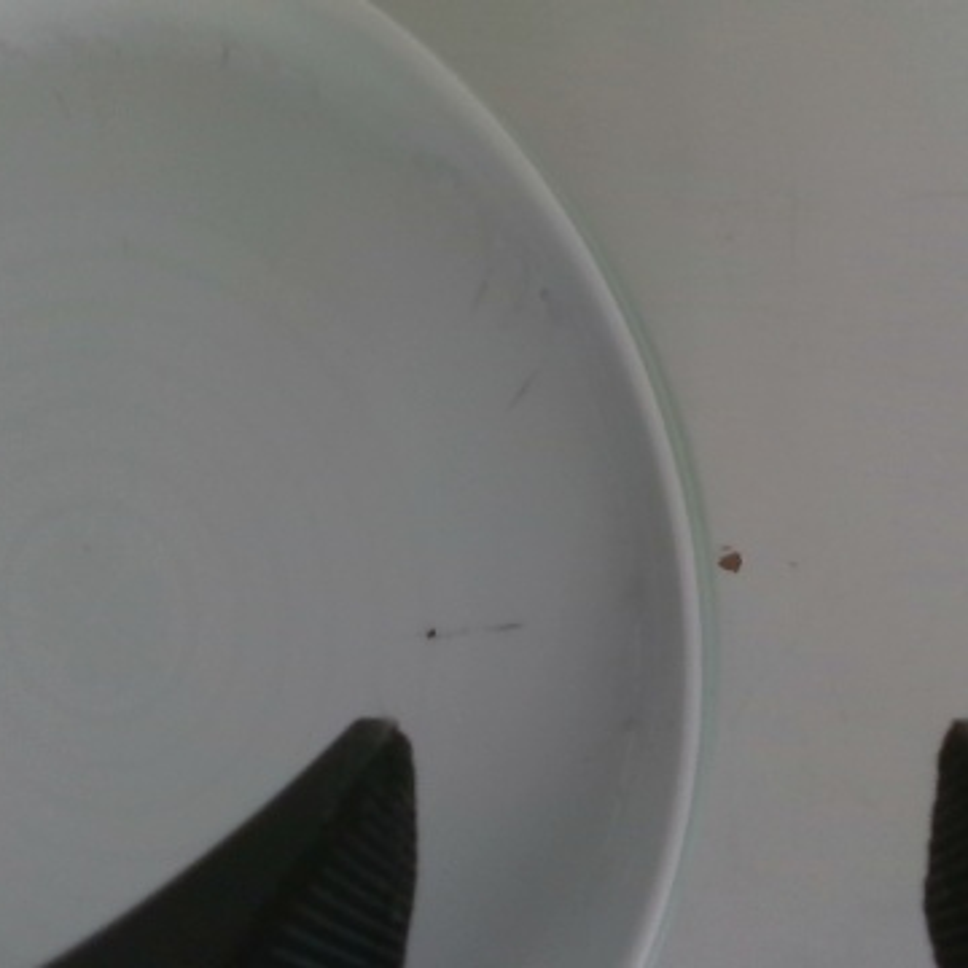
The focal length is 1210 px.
Please give the three-axis offset from the jaws to the white bowl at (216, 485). Use a full sentence.

To land the fingertips on the white bowl, translate the gripper 6.3 centimeters to the left, 0.9 centimeters up and 6.4 centimeters forward.

